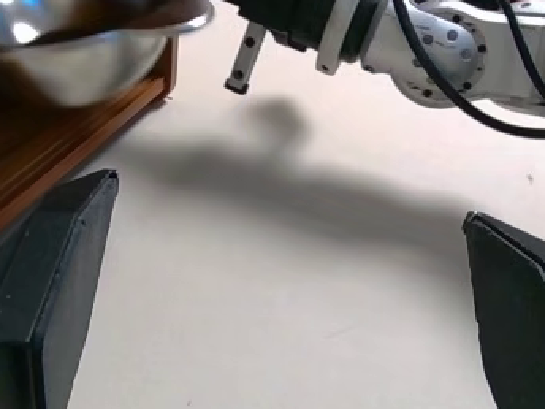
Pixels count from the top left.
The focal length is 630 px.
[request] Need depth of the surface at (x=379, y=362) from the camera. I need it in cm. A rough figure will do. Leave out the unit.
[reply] 26
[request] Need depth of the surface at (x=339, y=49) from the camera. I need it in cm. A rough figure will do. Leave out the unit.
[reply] 32
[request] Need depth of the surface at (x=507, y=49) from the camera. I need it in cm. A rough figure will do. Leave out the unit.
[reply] 31
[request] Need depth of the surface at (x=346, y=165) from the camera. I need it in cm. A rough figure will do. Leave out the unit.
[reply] 38
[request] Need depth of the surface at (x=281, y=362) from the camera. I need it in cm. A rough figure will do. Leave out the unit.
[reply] 25
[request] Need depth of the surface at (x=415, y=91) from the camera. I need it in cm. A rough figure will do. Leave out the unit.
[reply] 33
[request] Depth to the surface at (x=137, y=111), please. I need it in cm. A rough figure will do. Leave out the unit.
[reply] 36
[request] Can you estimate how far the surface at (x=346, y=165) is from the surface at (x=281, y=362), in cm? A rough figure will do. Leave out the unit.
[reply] 16
